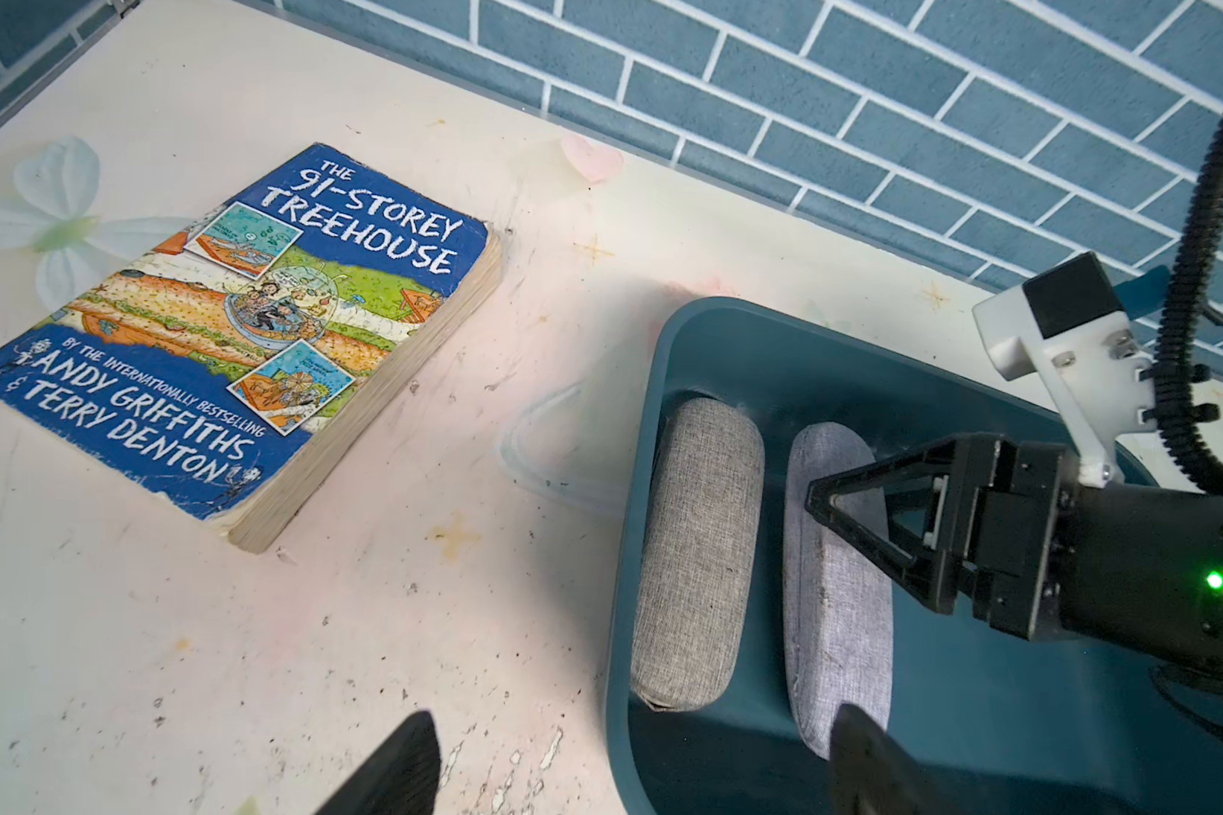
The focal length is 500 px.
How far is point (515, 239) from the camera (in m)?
0.349
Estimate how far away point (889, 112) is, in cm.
40.6
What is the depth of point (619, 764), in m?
0.170
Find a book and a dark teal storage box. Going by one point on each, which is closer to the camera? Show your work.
Book: at (216, 371), depth ≈ 22.9 cm
Dark teal storage box: at (1045, 734), depth ≈ 30.2 cm
Compare the depths: 22.9 < 30.2
Closer to the camera: book
